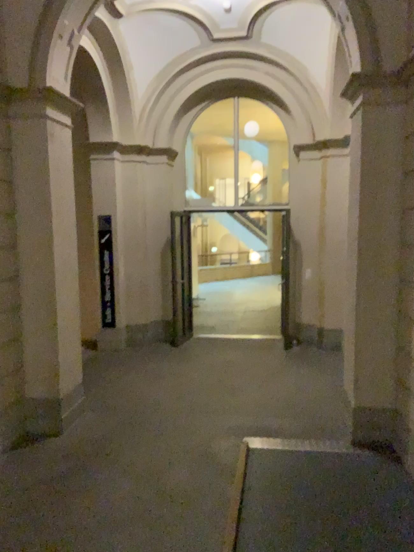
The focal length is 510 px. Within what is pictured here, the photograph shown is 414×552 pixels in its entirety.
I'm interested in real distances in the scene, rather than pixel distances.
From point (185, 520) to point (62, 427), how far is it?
1920mm

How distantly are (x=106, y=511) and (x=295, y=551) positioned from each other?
136cm

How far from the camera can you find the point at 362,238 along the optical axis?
4310 mm

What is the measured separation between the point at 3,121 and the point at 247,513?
359cm

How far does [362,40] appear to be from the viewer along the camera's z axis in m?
4.28

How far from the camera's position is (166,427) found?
16.0ft

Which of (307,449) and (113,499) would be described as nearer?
(113,499)

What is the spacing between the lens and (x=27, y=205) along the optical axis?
14.9 feet

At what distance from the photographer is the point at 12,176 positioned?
442 cm

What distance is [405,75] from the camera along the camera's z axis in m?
3.86

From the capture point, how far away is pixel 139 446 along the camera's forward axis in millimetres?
4456

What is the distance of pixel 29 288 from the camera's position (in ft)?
15.0

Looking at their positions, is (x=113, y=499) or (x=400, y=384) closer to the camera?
(x=113, y=499)

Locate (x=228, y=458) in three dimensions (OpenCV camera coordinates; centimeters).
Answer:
(18, 151, 422)

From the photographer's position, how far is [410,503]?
3296mm

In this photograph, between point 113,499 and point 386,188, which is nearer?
point 113,499

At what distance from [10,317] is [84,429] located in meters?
1.25

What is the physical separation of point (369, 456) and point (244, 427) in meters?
1.20

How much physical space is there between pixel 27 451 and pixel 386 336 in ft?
10.5

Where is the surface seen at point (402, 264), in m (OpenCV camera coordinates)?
(1.57, -0.09, 4.12)

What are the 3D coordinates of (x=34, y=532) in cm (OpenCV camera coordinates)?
(-109, 162, 323)
